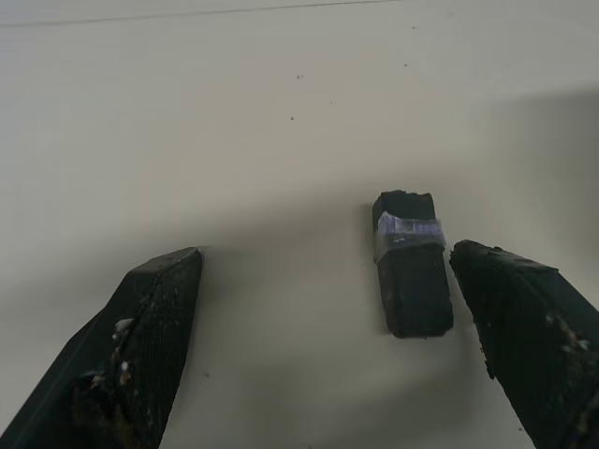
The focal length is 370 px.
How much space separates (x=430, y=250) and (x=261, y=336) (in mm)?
52

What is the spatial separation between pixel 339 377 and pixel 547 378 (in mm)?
52

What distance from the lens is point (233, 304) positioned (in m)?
0.107

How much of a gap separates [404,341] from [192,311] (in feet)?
0.197

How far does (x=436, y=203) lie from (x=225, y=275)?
0.075m

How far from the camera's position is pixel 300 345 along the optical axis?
105 millimetres

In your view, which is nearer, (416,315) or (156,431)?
(156,431)

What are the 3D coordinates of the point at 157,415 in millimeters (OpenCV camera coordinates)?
(-27, 36, 70)

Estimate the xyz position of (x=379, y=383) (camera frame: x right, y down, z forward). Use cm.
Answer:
(2.2, 4.4, 10.3)

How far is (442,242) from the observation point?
103 millimetres

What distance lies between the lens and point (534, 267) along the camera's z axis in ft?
0.250

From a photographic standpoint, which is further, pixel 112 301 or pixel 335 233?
pixel 335 233

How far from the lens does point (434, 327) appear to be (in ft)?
0.311

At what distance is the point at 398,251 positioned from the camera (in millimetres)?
102

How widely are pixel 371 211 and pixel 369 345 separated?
0.043 meters

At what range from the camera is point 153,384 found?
0.225ft

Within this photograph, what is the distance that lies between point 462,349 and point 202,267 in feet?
0.263

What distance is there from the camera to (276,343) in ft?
0.341

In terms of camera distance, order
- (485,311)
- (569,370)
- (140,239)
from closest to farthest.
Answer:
1. (569,370)
2. (485,311)
3. (140,239)

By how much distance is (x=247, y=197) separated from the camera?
0.121m

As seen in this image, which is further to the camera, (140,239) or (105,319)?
(140,239)

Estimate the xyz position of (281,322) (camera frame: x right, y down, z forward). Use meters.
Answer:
(-0.006, 0.028, 0.107)

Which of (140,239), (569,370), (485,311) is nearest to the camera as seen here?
(569,370)
